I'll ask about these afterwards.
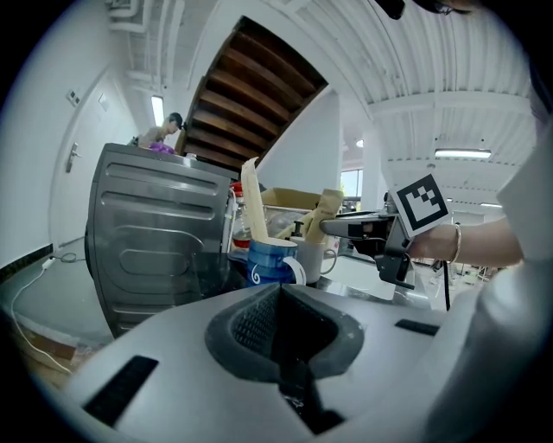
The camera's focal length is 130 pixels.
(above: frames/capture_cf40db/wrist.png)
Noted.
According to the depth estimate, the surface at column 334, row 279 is 311 millimetres from the camera.
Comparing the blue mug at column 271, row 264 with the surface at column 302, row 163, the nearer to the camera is the blue mug at column 271, row 264.
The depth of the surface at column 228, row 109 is 1258 millimetres.
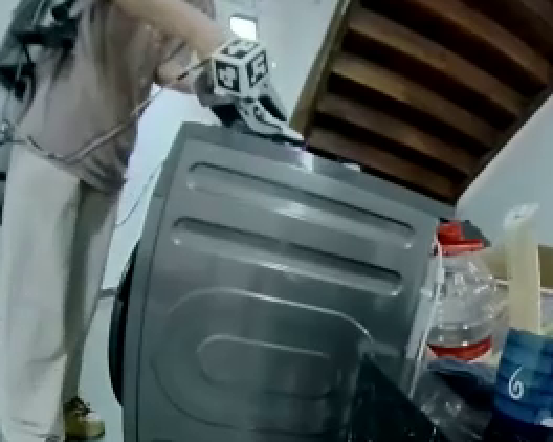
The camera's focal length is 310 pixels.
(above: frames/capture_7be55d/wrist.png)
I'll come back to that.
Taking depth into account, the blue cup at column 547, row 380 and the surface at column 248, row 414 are 516 millimetres apart.
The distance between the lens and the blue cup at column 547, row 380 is 160 millimetres.
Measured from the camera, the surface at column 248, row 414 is 537 millimetres away.
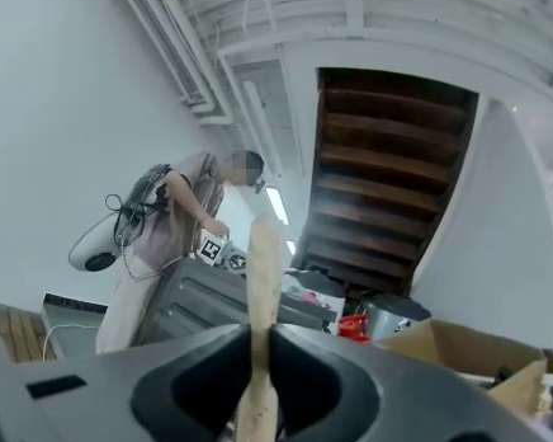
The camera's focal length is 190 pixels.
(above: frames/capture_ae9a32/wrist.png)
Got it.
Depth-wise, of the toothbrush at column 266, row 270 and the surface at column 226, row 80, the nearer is the toothbrush at column 266, row 270.
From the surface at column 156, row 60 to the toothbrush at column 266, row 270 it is 2171 millimetres.
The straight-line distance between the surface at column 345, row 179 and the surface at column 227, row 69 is 1422 millimetres.
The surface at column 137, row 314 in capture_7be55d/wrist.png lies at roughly 565 millimetres from the camera.
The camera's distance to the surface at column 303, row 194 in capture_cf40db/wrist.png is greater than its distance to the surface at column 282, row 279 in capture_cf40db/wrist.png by 694 millimetres.
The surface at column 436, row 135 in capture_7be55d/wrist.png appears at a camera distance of 2023 millimetres.
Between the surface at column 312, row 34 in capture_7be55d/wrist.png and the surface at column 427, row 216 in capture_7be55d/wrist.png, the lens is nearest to the surface at column 427, row 216 in capture_7be55d/wrist.png.
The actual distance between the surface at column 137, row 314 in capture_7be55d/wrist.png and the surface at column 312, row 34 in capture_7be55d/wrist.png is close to 2426 millimetres.
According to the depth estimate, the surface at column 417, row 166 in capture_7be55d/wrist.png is 2237 millimetres from the camera.
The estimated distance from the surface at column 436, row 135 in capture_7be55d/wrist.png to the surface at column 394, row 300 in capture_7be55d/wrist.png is 1855 millimetres.
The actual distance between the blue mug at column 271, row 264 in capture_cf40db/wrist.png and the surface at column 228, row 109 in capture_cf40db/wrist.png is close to 1875 millimetres.
